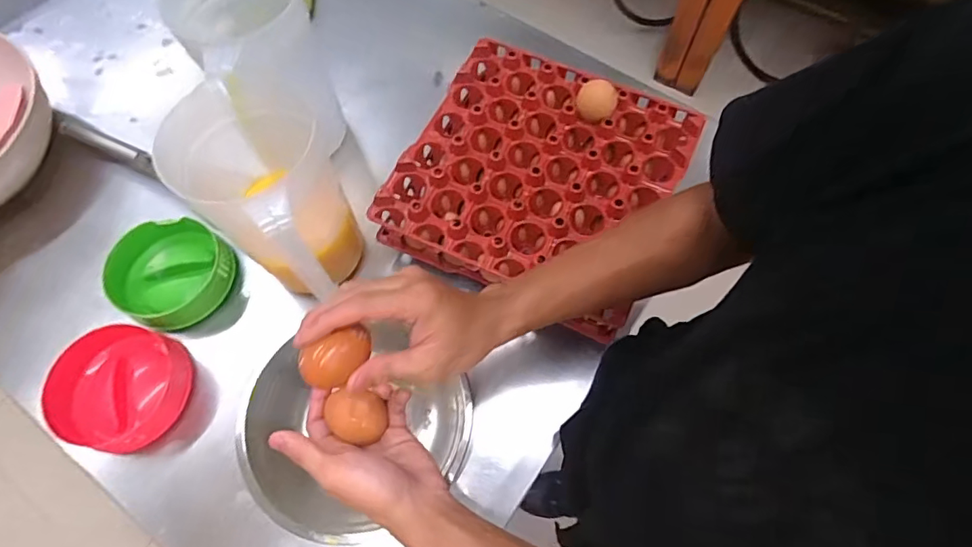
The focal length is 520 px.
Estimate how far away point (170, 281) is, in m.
0.57
